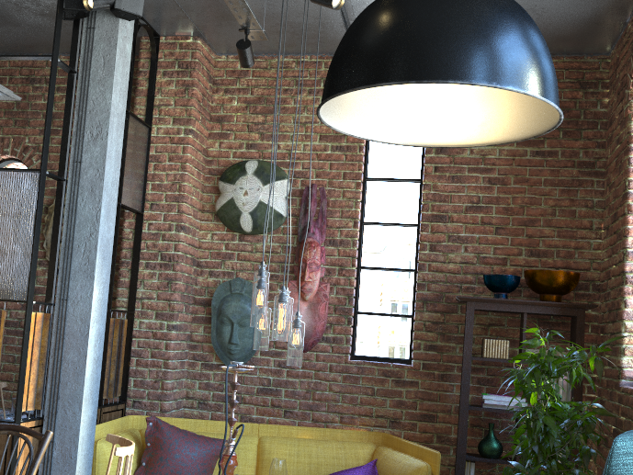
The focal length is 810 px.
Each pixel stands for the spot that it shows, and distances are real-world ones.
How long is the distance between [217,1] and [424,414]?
2923mm

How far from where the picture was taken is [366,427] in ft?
17.6

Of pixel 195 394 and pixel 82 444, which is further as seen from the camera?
pixel 195 394

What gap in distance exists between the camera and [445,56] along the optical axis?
1570mm

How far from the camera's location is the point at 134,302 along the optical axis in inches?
209

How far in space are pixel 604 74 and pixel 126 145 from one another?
312 cm

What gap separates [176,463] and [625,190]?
299 cm

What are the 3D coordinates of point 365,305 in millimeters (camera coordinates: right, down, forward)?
(332, 469, 5580)

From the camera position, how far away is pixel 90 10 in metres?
4.13

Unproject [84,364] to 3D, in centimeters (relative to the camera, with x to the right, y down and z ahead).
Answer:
(-120, 66, 412)

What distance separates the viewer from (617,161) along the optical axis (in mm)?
4924

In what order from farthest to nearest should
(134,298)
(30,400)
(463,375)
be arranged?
1. (134,298)
2. (463,375)
3. (30,400)

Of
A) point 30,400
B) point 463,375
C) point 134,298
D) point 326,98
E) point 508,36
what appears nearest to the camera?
point 508,36

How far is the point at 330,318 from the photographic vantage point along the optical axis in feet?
18.0

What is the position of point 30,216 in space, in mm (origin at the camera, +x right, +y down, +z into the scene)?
(-1440, -107, 4006)

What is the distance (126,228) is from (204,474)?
5.66ft

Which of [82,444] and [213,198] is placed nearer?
[82,444]

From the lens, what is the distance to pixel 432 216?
5457 millimetres

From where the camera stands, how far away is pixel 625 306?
4555 mm

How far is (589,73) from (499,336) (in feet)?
5.94

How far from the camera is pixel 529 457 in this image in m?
3.99

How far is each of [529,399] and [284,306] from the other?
4.36 feet
